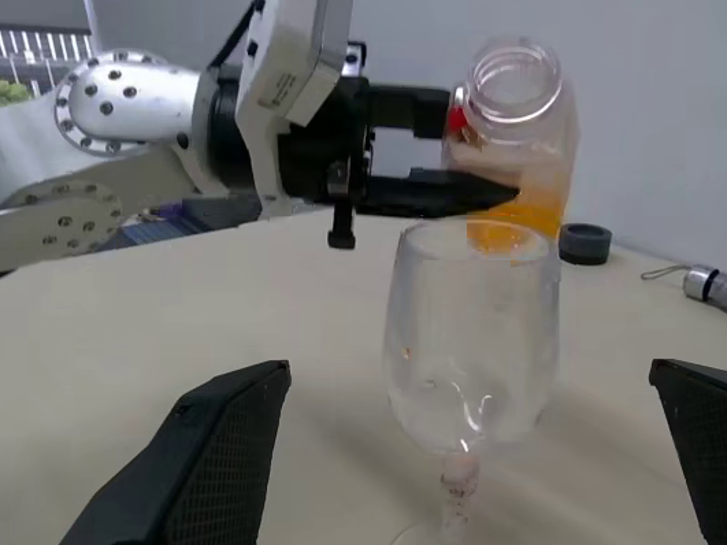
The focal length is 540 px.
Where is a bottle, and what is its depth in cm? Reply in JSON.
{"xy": [512, 117], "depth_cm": 23.2}
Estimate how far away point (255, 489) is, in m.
0.083
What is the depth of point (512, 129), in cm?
23.5
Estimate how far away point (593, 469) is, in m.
0.347
